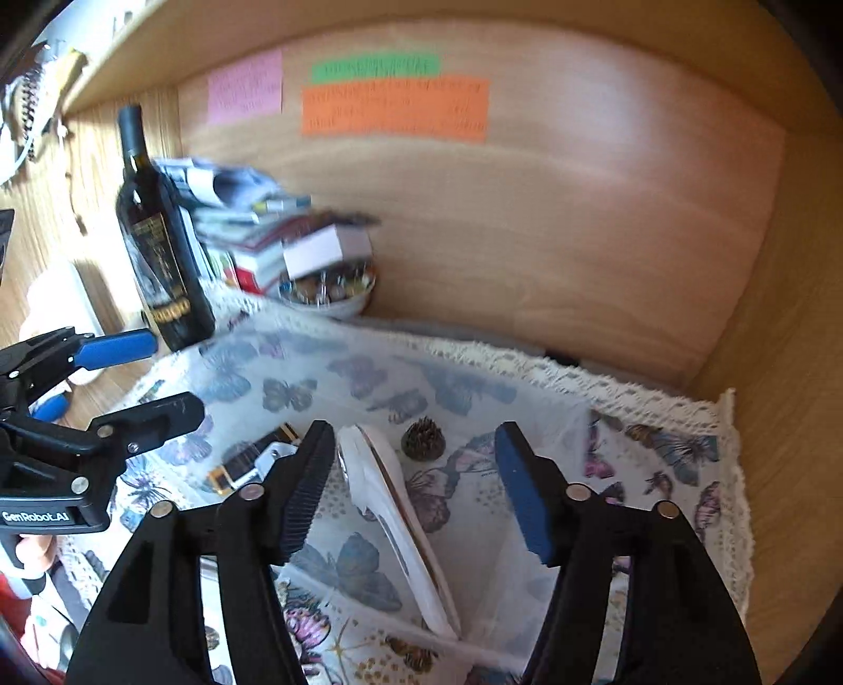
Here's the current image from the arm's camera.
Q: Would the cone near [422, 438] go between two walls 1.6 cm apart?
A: no
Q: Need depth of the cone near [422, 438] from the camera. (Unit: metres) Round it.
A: about 0.23 m
